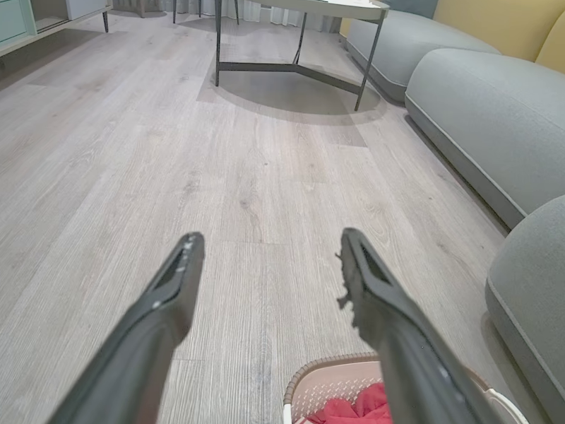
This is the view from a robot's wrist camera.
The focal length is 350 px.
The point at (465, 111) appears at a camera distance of 1210 mm.
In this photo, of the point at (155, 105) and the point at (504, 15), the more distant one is the point at (504, 15).
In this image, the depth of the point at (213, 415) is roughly 544 mm.
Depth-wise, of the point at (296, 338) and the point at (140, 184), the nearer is the point at (296, 338).
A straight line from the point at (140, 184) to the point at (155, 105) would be 586 mm long.
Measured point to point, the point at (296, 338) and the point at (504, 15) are 2161 mm apart.
